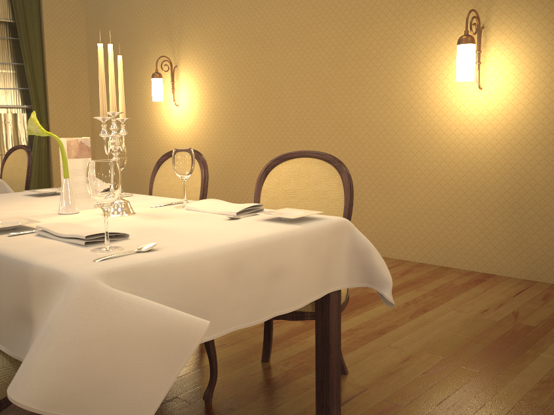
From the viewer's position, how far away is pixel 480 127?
13.4ft

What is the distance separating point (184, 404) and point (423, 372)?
1023 mm

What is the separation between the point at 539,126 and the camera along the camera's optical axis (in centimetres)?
382

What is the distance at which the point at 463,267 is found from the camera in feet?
14.0

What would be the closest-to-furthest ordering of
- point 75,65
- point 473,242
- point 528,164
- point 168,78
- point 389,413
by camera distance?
point 389,413, point 528,164, point 473,242, point 168,78, point 75,65

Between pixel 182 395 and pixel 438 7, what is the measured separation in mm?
3230

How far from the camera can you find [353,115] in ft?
15.5

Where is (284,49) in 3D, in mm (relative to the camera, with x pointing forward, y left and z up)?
(5107, -66, 1390)

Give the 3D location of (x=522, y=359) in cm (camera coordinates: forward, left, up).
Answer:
(266, -110, -68)

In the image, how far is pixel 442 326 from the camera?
309cm

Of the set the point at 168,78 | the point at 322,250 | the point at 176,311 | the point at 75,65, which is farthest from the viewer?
the point at 75,65

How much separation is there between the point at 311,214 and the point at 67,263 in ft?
2.68

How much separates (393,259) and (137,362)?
360 cm

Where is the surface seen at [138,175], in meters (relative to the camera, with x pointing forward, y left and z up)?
(6.73, 1.61, 0.38)

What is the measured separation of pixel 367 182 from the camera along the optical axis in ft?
15.5

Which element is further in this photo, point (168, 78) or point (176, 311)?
point (168, 78)

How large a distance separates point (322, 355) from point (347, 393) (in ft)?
1.41

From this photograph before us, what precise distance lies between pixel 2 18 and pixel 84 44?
0.98 meters

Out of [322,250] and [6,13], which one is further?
[6,13]

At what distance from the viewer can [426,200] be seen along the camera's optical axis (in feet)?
14.4

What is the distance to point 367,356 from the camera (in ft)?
8.84

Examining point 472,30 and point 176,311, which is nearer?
point 176,311

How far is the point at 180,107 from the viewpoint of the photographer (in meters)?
6.10
